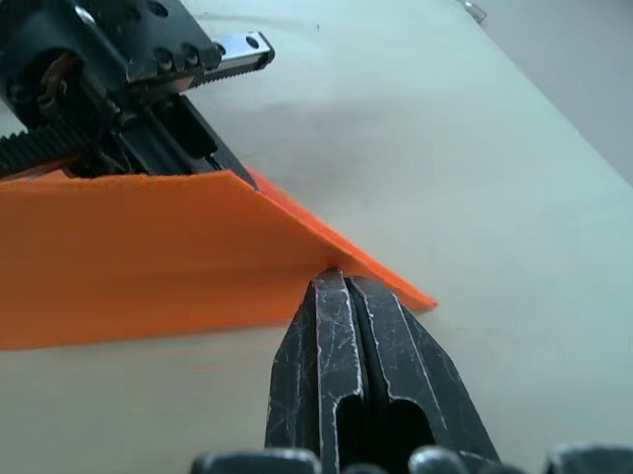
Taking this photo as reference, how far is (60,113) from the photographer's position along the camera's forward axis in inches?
4.55

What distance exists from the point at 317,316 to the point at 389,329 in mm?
13

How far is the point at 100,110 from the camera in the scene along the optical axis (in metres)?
0.11

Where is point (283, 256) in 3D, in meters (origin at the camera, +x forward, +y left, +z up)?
(0.100, 0.008, -0.005)

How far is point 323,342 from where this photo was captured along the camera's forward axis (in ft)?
0.22

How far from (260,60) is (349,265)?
10.0cm

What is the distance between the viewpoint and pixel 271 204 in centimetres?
8.6

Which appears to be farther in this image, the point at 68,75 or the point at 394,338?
the point at 68,75

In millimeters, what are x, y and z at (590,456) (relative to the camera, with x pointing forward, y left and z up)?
(43, -30, -24)

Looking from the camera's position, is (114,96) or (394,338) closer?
(394,338)

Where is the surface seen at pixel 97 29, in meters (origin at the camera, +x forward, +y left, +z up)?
(0.106, 0.059, 0.056)

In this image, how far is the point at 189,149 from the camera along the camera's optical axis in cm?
13.3

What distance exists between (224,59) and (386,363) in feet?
0.40

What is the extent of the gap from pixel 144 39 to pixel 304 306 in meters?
0.09

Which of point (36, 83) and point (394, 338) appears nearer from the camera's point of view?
point (394, 338)

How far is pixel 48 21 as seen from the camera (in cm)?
10.5

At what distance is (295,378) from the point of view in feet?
0.21

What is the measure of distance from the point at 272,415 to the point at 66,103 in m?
0.11

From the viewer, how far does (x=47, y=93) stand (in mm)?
115

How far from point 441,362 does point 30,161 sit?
11.3 centimetres

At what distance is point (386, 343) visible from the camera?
0.07 meters
